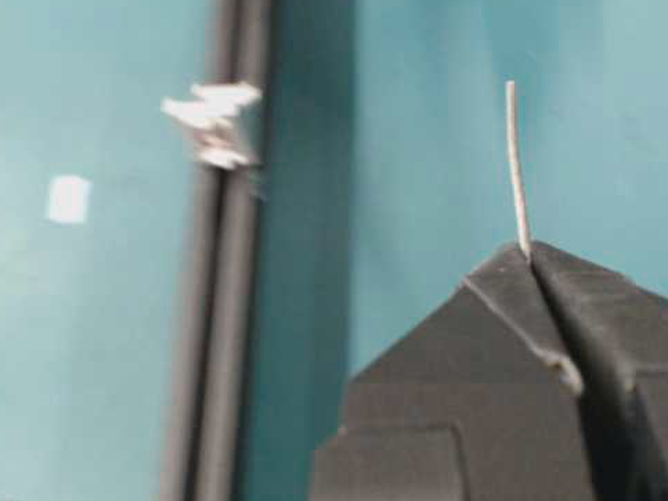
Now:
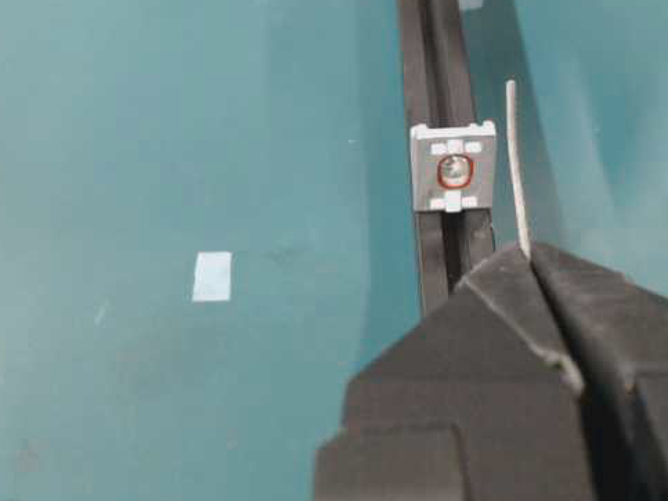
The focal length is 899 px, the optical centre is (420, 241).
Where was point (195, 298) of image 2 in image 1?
[50, 218]
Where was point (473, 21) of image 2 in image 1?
out of view
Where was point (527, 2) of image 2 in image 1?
out of view
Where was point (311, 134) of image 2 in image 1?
[161, 72]
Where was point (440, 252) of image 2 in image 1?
[206, 199]
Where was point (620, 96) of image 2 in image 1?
[433, 37]
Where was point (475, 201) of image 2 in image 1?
[239, 156]
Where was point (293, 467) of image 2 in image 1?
[105, 357]
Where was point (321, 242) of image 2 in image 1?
[154, 172]
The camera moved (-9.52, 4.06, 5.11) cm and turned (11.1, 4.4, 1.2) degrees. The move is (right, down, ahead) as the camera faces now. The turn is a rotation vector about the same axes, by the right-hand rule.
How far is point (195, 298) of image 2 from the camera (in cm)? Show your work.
Match in image 1: (50, 218)
Lens distortion: small
Corrected for the turn = (50, 218) rotated by (-11.1, -4.4, -1.2) degrees = (-39, 405)
Shift in x = -39 - 195 = -234 px
Pixels from centre = -39 - 420 = -459 px
Depth = (focal length * move right - pixels from centre * move ahead) / shift = (899 * (-9.52) - (-459) * 5.11) / (-234) = (-8558.48 - (-2345.49)) / (-234) = -6212.99 / (-234) = 26.6 cm
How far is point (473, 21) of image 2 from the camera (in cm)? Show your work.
Match in image 1: out of view, so can't triangulate
Depth ~ 34.7 cm
